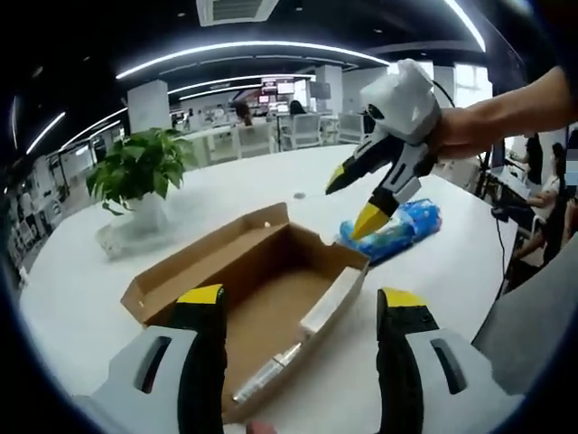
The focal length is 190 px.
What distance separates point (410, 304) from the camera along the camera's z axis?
8.1 centimetres

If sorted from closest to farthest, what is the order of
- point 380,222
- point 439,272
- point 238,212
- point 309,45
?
point 380,222 < point 439,272 < point 238,212 < point 309,45

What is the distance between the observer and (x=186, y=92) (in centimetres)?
468.3

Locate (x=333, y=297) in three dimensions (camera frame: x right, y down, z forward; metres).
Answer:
(0.047, 0.112, 0.226)

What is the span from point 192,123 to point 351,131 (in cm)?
442.8

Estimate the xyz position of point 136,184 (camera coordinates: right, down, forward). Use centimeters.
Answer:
(-41.1, -6.4, 36.0)

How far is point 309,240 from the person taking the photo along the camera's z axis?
312mm

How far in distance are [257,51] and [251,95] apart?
181.8 centimetres

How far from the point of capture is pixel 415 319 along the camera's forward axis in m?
0.067

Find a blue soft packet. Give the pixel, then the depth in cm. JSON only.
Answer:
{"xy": [395, 230], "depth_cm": 33.9}

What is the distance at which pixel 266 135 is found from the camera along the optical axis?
232.8 cm

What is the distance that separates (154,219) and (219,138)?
4331 millimetres

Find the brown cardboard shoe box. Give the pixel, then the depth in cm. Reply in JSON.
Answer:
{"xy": [271, 271], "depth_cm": 32.7}

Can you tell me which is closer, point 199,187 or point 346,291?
point 346,291

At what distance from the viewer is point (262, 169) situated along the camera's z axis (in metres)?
0.860

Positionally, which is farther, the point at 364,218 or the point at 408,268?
the point at 408,268

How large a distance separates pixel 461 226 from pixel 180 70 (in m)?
6.231

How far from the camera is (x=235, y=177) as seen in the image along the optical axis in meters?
0.795

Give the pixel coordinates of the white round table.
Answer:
(81, 298)

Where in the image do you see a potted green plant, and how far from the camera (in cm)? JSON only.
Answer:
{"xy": [140, 167], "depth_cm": 35.3}

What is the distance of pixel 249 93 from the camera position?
539.7cm
